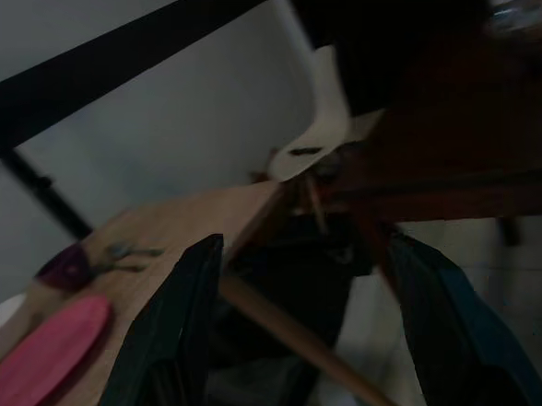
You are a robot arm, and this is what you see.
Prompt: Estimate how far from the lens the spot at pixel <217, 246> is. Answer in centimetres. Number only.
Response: 10.4

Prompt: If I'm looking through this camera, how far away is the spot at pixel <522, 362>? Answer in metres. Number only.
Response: 0.067

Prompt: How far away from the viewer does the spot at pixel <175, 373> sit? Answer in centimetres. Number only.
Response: 6.8

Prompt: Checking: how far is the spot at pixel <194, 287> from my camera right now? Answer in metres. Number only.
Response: 0.082

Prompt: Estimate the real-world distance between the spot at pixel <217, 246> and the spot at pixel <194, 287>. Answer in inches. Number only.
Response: 0.9

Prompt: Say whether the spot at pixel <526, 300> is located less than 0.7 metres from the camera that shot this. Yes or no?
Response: No.

